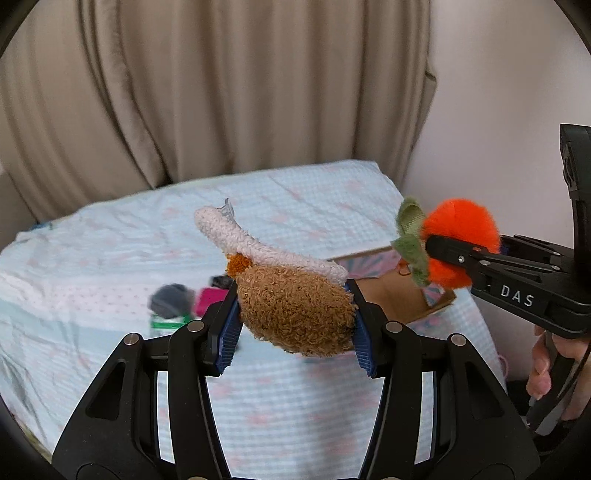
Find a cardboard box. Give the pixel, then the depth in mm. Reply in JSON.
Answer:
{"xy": [391, 291], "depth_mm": 469}

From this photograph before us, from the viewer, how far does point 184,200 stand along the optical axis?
0.709 m

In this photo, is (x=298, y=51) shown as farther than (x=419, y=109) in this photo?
No

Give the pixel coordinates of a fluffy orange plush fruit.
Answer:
(461, 232)

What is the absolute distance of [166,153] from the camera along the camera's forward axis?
651 mm

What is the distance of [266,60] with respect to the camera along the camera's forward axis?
20.46 inches

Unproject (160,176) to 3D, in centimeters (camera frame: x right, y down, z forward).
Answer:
(-49.4, -20.1, 71.7)

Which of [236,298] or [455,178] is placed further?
[455,178]

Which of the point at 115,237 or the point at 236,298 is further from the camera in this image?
the point at 115,237

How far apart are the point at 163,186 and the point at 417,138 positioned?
1.022 metres

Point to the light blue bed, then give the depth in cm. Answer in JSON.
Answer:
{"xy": [110, 258], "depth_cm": 54.3}

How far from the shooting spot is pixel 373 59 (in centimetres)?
57.5

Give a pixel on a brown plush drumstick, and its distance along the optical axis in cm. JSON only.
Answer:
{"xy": [295, 310], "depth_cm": 9.0}

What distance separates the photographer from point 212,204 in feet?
2.286

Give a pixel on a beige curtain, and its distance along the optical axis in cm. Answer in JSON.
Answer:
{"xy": [221, 92], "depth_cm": 57.6}

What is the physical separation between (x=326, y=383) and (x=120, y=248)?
2.297 ft

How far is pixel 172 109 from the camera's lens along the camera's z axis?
0.527 m

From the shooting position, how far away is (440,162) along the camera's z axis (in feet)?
2.211

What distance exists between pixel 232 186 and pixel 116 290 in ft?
1.651

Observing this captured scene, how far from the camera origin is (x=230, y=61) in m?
0.489

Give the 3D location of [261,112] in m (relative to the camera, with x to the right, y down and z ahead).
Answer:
(-0.103, -0.374, 0.641)

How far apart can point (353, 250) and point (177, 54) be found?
72.0cm
